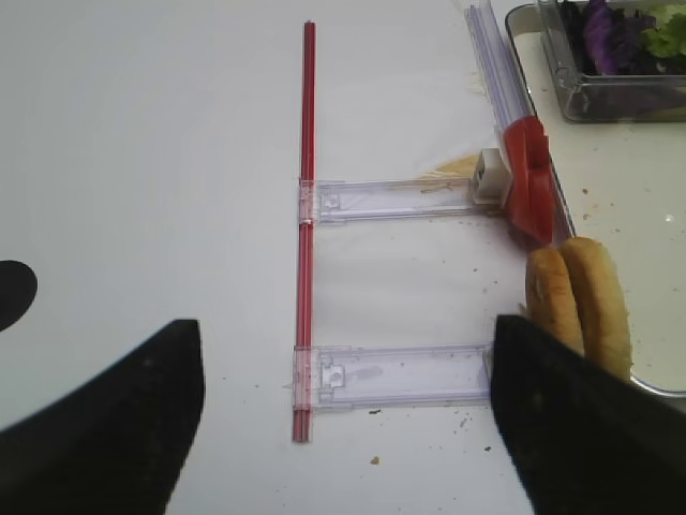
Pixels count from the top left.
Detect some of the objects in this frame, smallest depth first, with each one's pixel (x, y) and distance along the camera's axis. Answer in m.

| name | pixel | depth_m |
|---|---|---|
| red rod | [301, 417] | 0.319 |
| clear plastic guide frame | [336, 378] | 0.331 |
| red plastic clip | [530, 202] | 0.343 |
| black round object | [18, 282] | 0.381 |
| white tray | [623, 186] | 0.401 |
| clear plastic guide frame | [321, 202] | 0.407 |
| clear plastic container | [581, 97] | 0.417 |
| purple cabbage | [598, 27] | 0.440 |

